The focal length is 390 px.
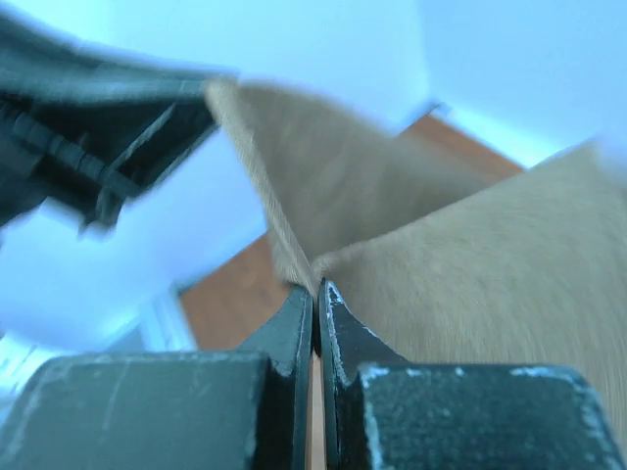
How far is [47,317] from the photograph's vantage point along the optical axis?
0.759 metres

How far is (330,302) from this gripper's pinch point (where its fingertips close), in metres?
0.032

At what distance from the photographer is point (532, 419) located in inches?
1.21

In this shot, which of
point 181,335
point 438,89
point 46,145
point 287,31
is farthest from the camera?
point 438,89

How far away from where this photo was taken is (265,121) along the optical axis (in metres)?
0.212

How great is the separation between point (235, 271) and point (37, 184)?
649 millimetres

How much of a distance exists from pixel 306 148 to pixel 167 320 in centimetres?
69.7

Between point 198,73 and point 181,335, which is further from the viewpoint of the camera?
point 181,335

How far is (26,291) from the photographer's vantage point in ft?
2.309

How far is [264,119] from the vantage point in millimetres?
211

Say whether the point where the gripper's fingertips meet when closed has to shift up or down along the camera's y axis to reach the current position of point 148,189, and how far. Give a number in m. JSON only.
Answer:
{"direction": "up", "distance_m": 0.047}

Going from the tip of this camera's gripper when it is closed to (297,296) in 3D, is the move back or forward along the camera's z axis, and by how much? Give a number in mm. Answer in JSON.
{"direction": "back", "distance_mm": 26}

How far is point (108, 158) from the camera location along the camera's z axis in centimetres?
19.8

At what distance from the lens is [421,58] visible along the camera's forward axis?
0.838 meters

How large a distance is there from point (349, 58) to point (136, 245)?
1.831 feet

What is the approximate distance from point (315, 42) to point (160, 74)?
577 millimetres

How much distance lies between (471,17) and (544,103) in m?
0.188

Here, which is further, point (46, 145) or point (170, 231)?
point (170, 231)

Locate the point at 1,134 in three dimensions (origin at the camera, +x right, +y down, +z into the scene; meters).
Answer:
(-0.135, -0.045, 0.161)

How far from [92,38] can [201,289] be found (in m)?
0.493

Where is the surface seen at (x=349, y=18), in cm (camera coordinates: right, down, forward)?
(5.1, -40.8, 69.8)

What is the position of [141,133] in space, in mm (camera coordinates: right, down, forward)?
(-93, -56, 198)

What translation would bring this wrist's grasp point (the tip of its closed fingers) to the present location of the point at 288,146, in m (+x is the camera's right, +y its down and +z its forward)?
(-0.017, -0.072, 0.072)

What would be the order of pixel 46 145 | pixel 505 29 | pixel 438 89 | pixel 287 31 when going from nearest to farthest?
pixel 46 145, pixel 505 29, pixel 287 31, pixel 438 89

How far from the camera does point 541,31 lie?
0.544 metres

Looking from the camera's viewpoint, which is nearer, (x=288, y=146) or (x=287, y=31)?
(x=288, y=146)

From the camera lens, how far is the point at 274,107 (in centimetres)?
21.8
